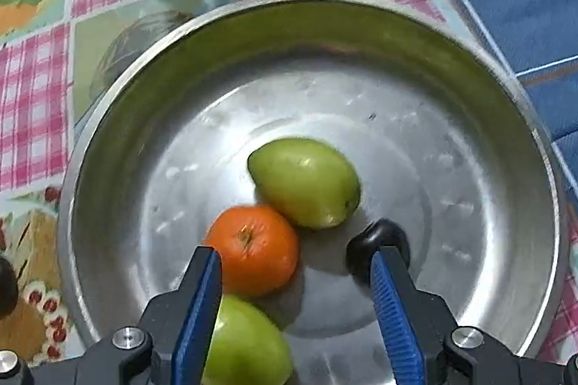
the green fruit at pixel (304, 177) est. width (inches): 2
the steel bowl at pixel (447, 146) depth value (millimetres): 215
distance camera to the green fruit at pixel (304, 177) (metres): 0.17
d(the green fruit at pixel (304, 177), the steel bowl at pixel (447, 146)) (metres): 0.09
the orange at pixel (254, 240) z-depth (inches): 7
